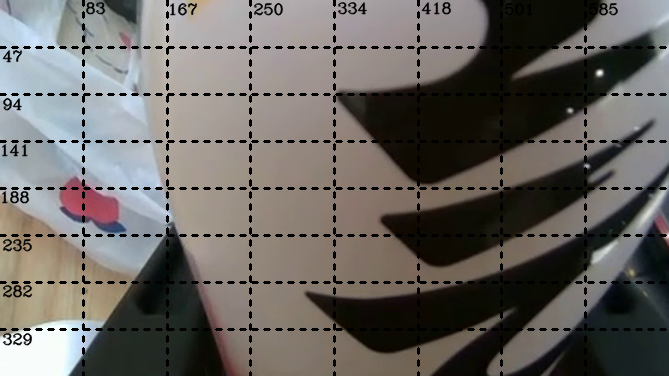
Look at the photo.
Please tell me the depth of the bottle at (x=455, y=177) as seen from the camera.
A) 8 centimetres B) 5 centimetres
B
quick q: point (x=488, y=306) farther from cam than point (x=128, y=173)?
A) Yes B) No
B
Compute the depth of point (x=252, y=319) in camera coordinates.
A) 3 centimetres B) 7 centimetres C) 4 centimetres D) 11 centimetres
B
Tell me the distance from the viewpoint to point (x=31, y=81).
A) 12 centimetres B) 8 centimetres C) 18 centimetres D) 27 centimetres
C
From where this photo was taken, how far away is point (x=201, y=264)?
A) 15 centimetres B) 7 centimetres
B
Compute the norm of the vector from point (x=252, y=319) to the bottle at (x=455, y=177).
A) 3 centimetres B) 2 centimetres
A
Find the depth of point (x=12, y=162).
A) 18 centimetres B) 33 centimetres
A
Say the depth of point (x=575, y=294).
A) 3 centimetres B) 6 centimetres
B
